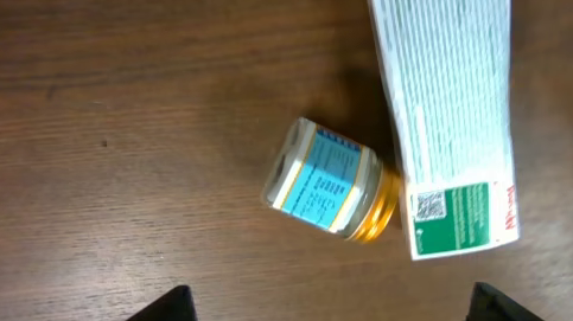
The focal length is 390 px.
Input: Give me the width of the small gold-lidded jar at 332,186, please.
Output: 3.8 cm
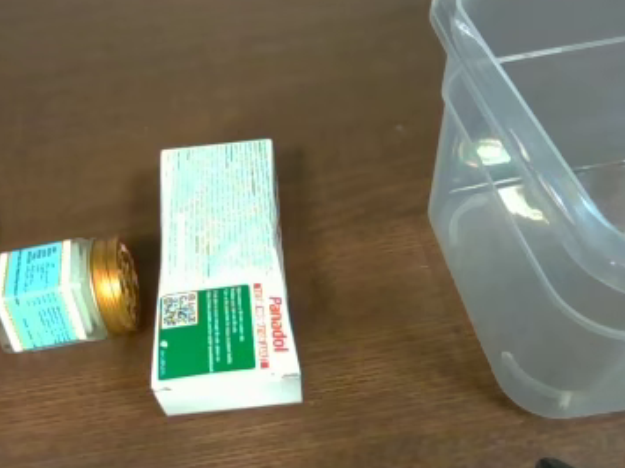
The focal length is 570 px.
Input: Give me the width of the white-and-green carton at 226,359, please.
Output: 4.6 cm
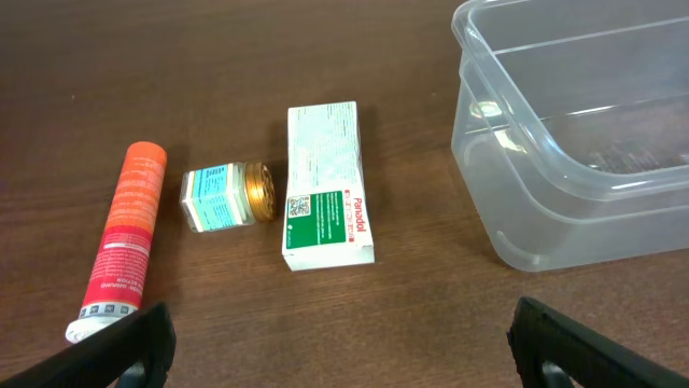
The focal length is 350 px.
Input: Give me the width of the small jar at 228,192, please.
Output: 4.0 cm
